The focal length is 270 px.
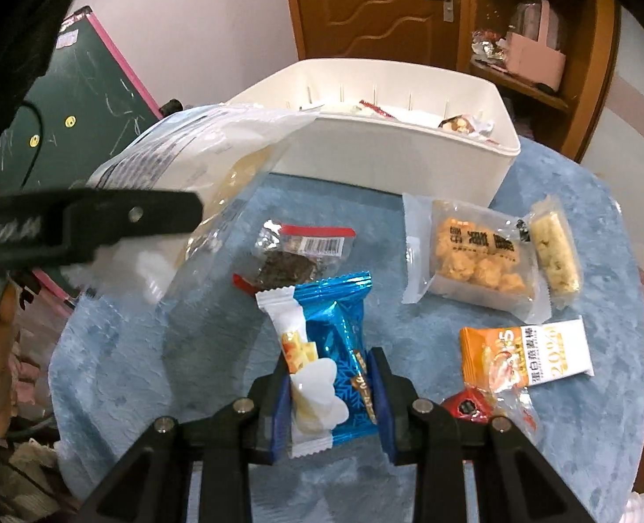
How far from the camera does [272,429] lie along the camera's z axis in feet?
0.214

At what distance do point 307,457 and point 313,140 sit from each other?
0.849ft

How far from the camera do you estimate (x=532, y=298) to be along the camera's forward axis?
147 mm

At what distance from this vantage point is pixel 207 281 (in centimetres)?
22.4

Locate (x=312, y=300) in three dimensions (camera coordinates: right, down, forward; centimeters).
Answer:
(-0.4, 1.6, 10.8)

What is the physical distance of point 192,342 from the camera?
0.191 metres

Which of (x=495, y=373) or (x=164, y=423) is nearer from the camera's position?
(x=164, y=423)

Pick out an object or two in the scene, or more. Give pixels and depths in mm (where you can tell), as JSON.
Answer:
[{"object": "shiny blue pack", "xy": [338, 329], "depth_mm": 100}, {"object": "red strip", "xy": [319, 231], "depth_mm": 238}, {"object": "orange-and-white pack", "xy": [528, 356], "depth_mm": 132}, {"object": "fuzzy blue cloth", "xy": [492, 506]}, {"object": "pale grain bar", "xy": [553, 252], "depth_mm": 149}, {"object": "small red candy", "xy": [467, 406], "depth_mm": 115}]

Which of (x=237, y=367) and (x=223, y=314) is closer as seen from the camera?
(x=237, y=367)

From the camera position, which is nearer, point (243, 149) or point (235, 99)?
point (243, 149)

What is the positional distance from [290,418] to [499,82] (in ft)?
2.719

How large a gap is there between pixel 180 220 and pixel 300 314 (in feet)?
0.205

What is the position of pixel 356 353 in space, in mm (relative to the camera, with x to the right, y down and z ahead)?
(13, 35, 98)

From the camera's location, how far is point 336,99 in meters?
0.412

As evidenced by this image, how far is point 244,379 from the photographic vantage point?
171 millimetres

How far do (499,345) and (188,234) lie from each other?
0.187m

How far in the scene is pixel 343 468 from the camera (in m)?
0.129

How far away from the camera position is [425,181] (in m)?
0.225
